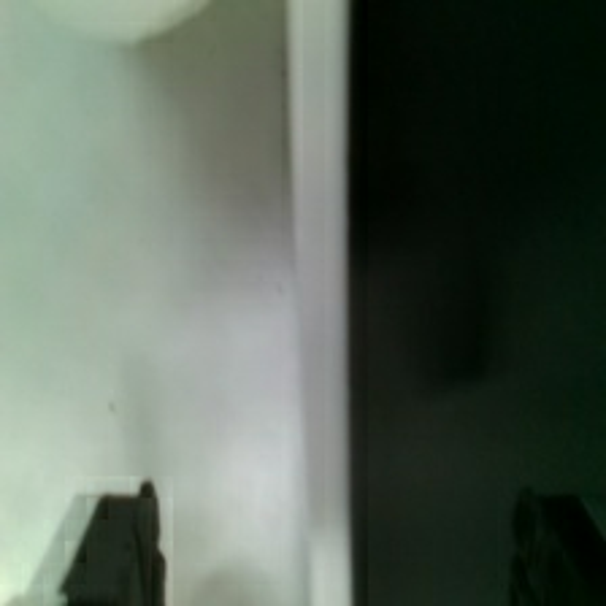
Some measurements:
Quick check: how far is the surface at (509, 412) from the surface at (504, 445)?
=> 0.2 inches
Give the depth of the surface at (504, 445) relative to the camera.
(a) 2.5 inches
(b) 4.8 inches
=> b
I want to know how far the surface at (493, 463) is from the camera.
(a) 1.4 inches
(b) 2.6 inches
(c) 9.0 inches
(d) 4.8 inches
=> d
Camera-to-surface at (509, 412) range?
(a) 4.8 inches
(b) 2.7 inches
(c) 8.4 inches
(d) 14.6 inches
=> a
